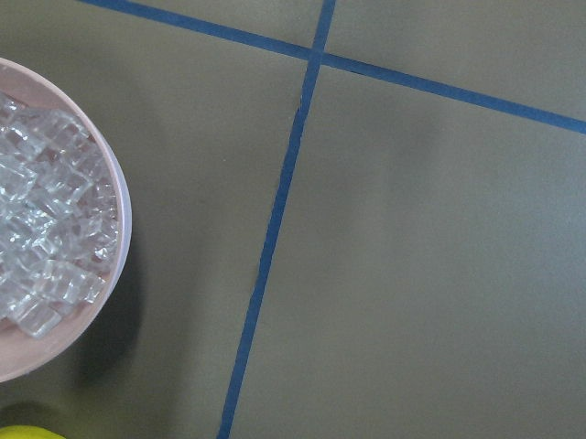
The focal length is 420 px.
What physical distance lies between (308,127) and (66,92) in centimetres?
19.9

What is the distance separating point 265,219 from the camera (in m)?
0.36

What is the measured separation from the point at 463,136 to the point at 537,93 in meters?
0.07

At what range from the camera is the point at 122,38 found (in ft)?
1.13

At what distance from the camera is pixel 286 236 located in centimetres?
35.7

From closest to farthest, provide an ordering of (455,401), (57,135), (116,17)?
(57,135)
(116,17)
(455,401)

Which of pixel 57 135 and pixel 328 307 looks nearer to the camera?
pixel 57 135

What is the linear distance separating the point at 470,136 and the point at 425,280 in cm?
12.9

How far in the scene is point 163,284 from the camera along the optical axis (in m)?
0.35

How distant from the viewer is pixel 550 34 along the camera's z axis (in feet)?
1.18

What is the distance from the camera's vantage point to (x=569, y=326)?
0.37 metres

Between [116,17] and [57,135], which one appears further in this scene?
[116,17]

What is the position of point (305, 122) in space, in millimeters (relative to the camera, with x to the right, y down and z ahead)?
(9, -80, 354)

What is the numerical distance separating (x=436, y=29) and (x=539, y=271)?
8.92 inches

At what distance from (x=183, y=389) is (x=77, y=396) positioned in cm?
8.8

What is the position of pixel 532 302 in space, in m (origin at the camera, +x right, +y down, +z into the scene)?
(0.209, 0.074, 0.371)

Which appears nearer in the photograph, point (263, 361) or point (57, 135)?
point (57, 135)

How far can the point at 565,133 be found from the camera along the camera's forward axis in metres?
0.36

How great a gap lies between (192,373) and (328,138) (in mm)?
229

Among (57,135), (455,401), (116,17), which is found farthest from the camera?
(455,401)

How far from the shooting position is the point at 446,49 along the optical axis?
357 millimetres

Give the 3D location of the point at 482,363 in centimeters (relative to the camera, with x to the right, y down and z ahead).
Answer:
(16.5, 12.8, 37.1)

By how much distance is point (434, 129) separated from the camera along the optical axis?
0.36 metres
